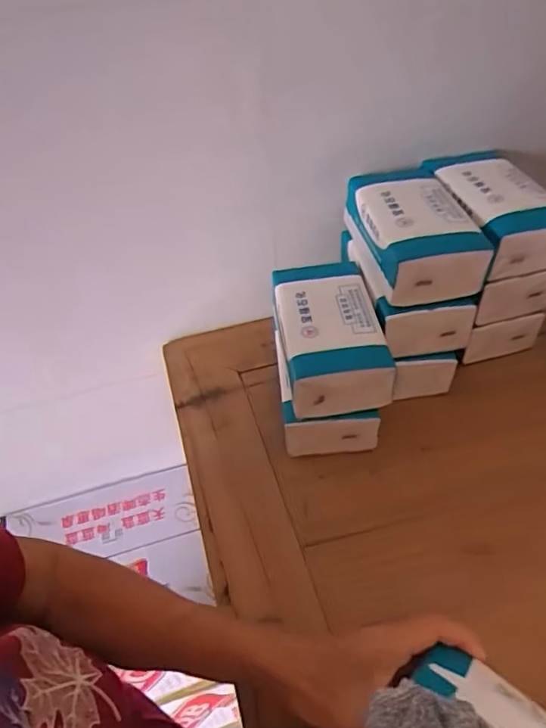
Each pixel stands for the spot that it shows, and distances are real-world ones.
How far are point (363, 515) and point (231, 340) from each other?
27.7 centimetres

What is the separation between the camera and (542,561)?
1.535 ft

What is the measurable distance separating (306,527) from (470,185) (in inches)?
14.75

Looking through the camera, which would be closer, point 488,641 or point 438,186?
point 488,641

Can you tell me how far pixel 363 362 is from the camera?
483 millimetres

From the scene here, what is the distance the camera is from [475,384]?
0.602 metres

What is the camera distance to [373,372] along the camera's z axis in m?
0.480

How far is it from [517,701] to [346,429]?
24.5 cm

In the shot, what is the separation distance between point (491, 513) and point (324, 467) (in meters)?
0.155

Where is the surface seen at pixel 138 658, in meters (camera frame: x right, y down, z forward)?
(-0.094, 0.206, 0.390)

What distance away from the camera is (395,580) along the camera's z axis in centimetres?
46.2

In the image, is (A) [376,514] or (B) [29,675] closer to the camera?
(B) [29,675]

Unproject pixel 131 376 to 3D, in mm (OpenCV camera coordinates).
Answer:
(-183, 16, 720)

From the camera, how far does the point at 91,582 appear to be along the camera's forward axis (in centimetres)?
39.9

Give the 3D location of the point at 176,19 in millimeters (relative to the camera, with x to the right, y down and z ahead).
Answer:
(-62, -221, 359)

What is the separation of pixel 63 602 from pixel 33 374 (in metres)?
0.384

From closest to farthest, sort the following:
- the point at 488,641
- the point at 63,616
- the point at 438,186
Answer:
the point at 63,616 → the point at 488,641 → the point at 438,186

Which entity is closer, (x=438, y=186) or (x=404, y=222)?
(x=404, y=222)

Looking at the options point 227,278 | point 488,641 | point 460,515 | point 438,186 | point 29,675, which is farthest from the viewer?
point 227,278

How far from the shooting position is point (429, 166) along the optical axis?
60.7cm

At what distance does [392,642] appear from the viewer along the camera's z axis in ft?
1.193

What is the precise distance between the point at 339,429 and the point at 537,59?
480 mm

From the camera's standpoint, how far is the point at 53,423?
29.31 inches
